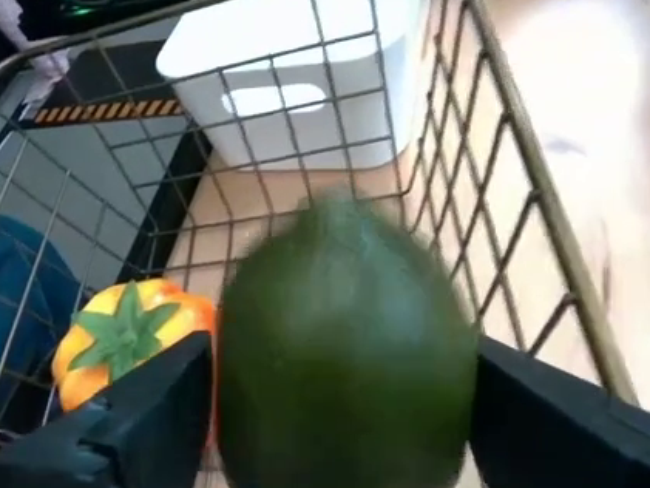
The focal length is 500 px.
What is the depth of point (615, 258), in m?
0.23
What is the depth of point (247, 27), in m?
0.31
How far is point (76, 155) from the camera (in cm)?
41.0
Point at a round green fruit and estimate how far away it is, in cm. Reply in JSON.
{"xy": [343, 368], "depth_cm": 7.7}
